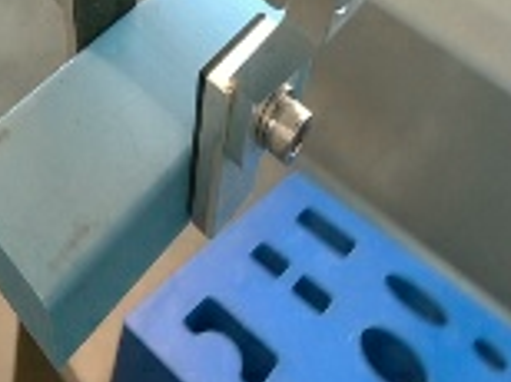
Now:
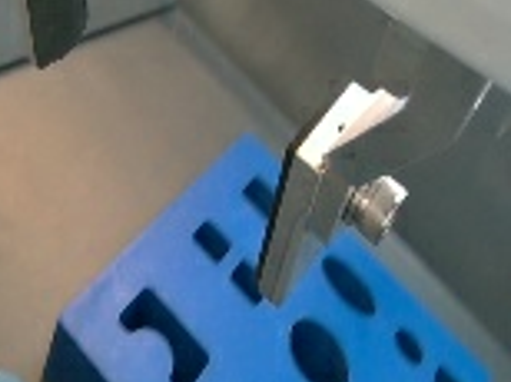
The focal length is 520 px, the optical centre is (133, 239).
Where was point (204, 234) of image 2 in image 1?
[261, 253]
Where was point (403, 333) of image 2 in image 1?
[481, 343]
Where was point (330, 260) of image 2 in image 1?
[393, 277]
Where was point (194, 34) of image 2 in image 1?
hidden
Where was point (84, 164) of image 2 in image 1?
hidden
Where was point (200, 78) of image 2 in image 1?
hidden
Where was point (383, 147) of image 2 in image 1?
on the gripper
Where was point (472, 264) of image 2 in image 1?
out of view
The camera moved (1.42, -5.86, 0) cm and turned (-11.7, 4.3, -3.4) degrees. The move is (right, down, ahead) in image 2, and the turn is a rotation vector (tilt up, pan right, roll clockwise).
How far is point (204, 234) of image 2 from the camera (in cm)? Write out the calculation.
In image 1: (261, 253)
Lens distortion: small
With the camera's turn undone = (261, 253) rotated by (11.7, -4.3, 3.4) degrees = (224, 153)
Disparity in y = 153 − 234 = -81 px
Pixels from centre = 153 − 239 = -86 px
Depth = (focal length × move down − pixels from centre × move ahead) / disparity = (520 × (-5.86) − (-86) × 0) / (-81) = (-3047.2 − 0) / (-81) = -3047.2 / (-81) = 37.6 cm
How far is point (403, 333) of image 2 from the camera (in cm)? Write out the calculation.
In image 1: (481, 343)
Lens distortion: small, but non-square pixels can throw off triangulation
Depth ≈ 37.3 cm
